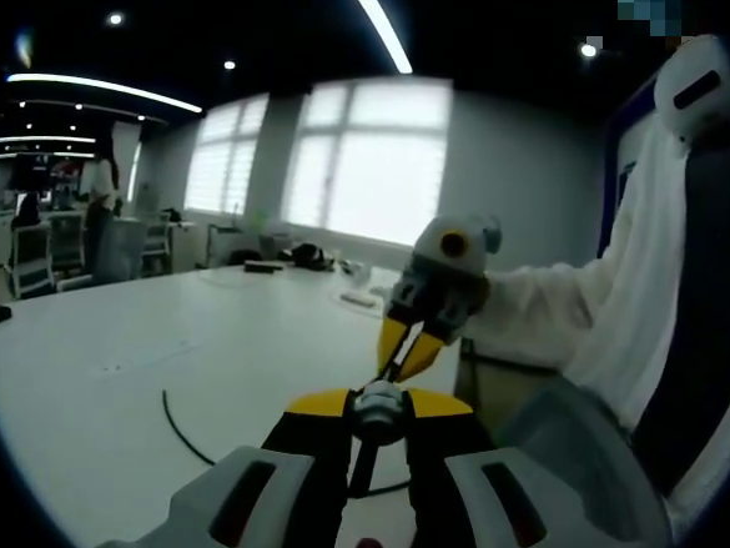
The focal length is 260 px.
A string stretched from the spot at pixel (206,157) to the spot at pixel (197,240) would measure 4.6ft.
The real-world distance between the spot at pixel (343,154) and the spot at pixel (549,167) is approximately 6.7ft.
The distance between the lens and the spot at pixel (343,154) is 8.3ft.
